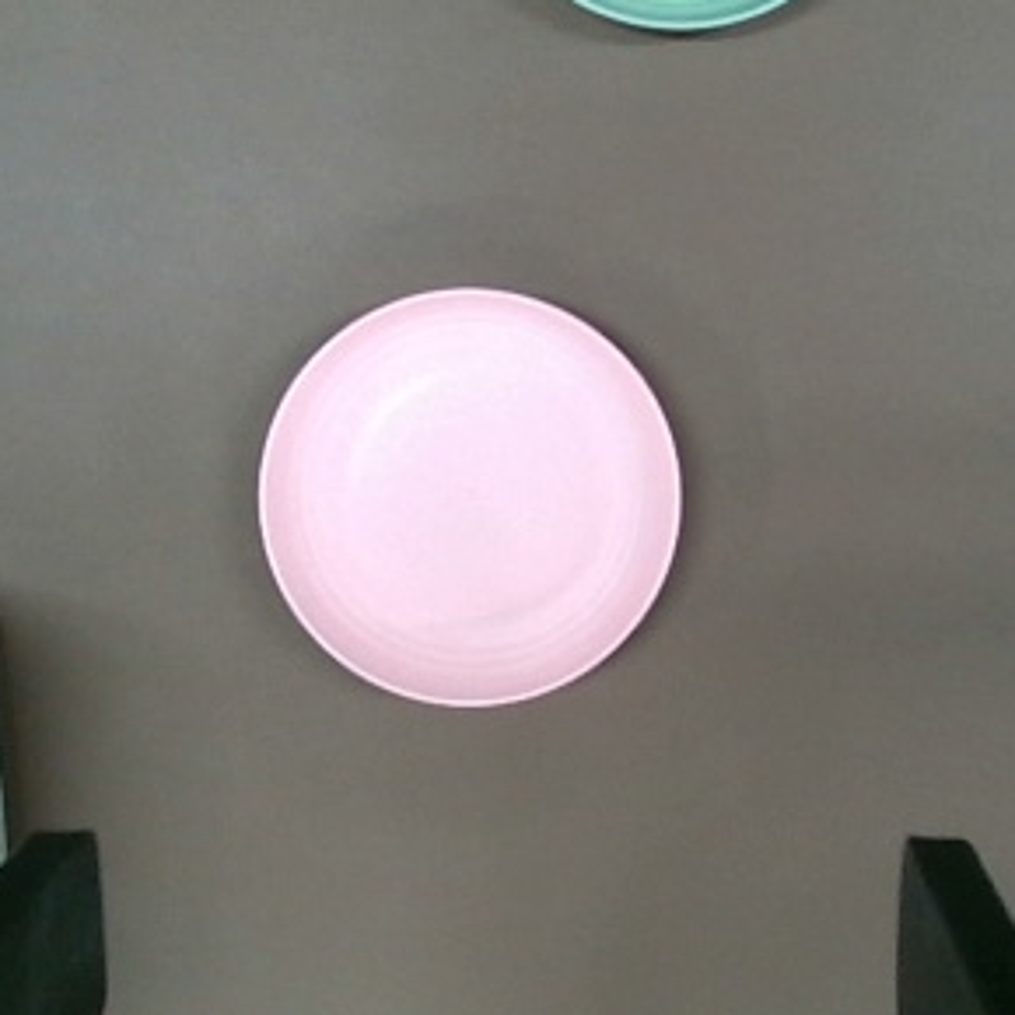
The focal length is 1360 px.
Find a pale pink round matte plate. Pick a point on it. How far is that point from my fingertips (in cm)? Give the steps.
Where the fingertips would meet: at (499, 920), depth ≈ 16.4 cm
Pale pink round matte plate: at (470, 460), depth ≈ 65.5 cm
Ahead = object depth - fingertip depth = 65.5 - 16.4 = 49.1 cm
Right of the fingertips ≈ -4.5 cm
Down from the fingertips ≈ -3.7 cm
Distance = √(ahead² + right² + down²) = √(49.1² + (-4.5)² + (-3.7)²) = 49.4 cm
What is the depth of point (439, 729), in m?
0.671
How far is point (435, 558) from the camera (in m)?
0.659
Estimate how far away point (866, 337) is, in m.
0.659
